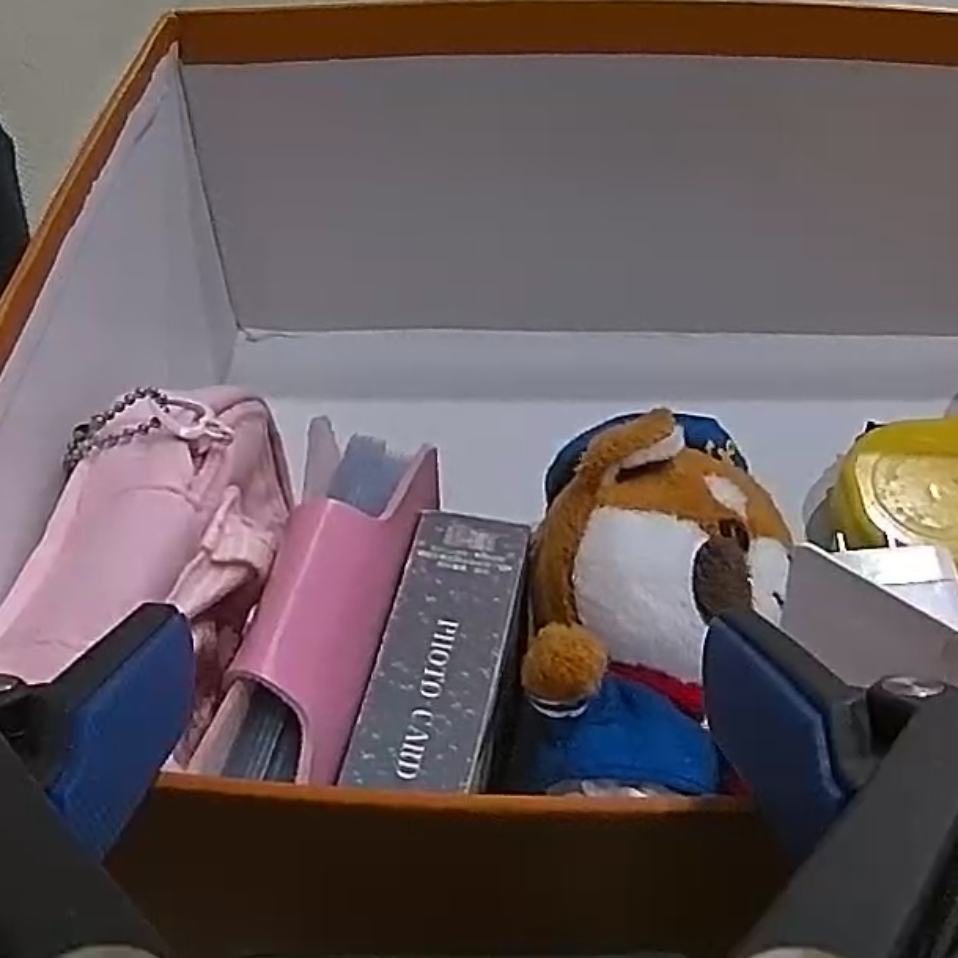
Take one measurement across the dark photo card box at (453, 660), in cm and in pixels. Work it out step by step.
True size ≈ 2.7 cm
Edges: (379, 642), (513, 676)
Size in pixels = √((513 − 379)² + (676 − 642)²) = 138 px
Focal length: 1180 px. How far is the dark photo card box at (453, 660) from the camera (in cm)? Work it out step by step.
Distance from the camera = focal length × true size ÷ size in pixels = 1180 × 2.7 ÷ 138 = 23.1 cm
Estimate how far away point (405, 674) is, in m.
0.219
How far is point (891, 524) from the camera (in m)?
0.282
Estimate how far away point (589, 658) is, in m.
0.209
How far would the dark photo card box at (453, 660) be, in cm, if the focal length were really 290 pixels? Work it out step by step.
Distance from the camera = focal length × true size ÷ size in pixels = 290 × 2.7 ÷ 138 = 5.7 cm
